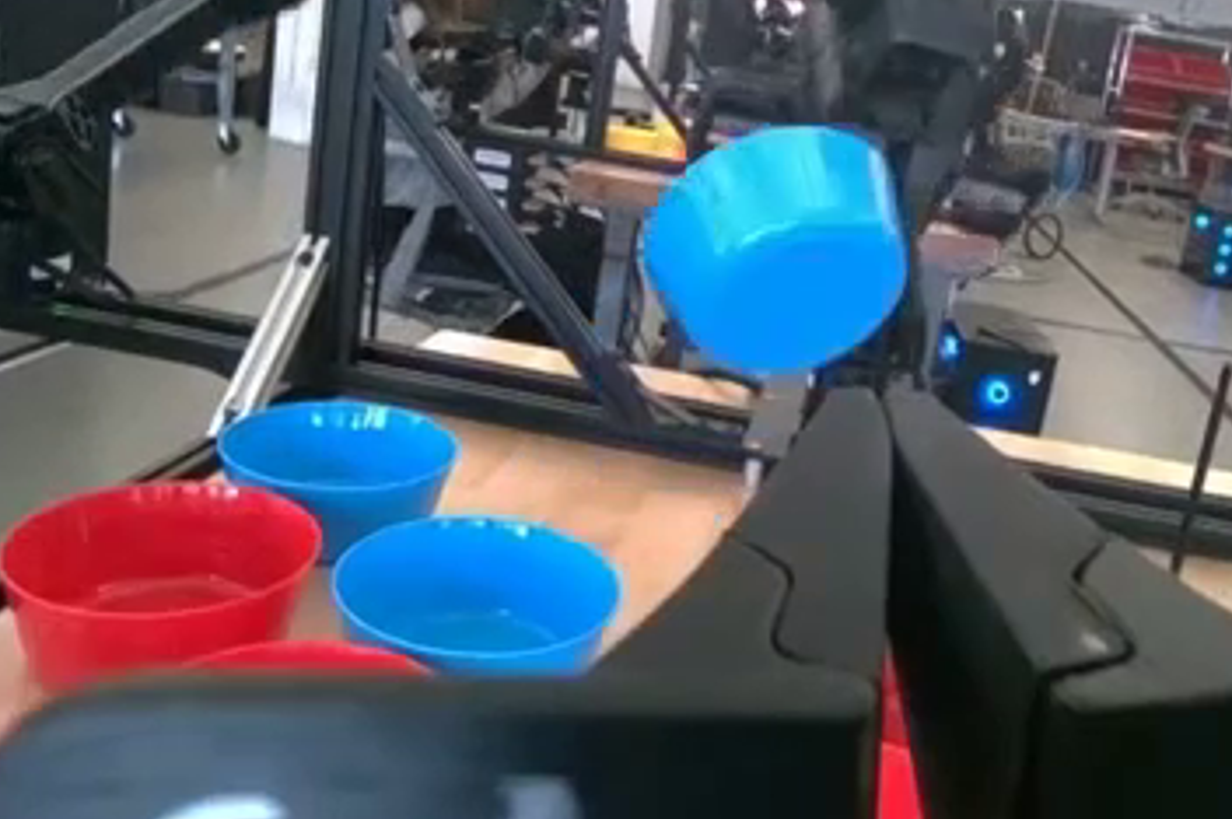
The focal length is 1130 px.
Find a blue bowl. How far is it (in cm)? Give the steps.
Location: (477, 593)
Endpoints: (334, 595), (617, 595)
Size in pixels = 617 - 334 = 283 px
Actual size ≈ 11.9 cm
Depth = focal length · actual size / size in pixels = 1130 · 11.9 / 283 = 47.5 cm
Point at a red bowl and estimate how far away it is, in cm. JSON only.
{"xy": [152, 568], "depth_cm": 49.7}
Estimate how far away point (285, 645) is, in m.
0.44
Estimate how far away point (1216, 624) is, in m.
0.06
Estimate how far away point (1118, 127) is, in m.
4.18
